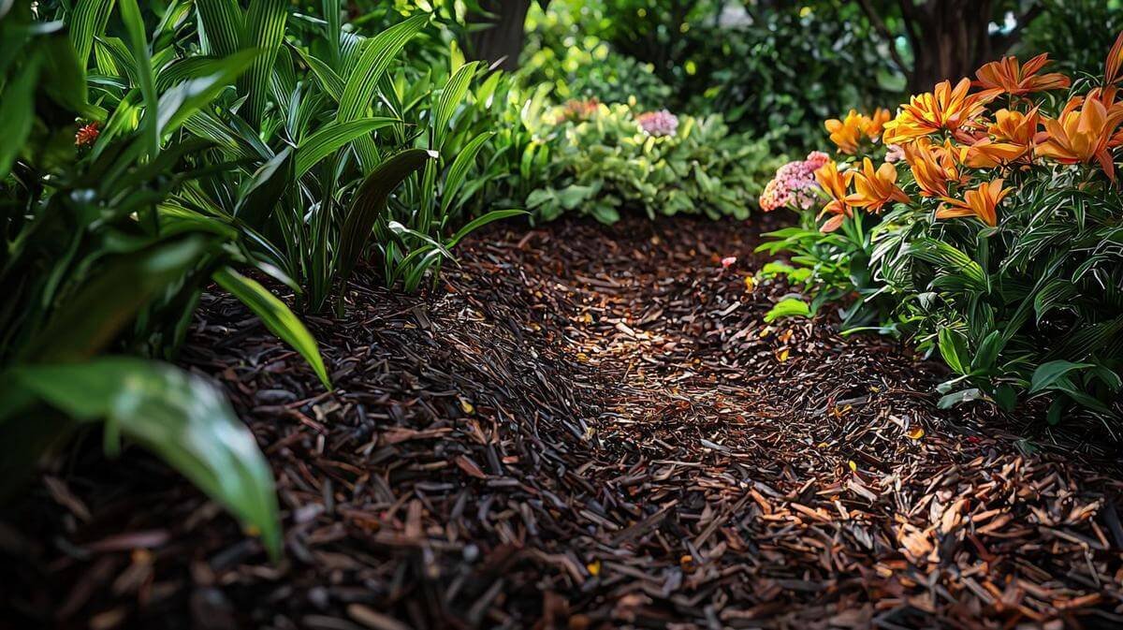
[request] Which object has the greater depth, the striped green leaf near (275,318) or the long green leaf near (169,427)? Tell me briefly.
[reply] The striped green leaf lies farther out.
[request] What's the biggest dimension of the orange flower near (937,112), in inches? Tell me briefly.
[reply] I'd guess 5.1 inches.
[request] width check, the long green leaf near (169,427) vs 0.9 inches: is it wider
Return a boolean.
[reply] True
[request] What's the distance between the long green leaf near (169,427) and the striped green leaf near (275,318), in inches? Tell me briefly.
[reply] The distance is about 9.1 inches.
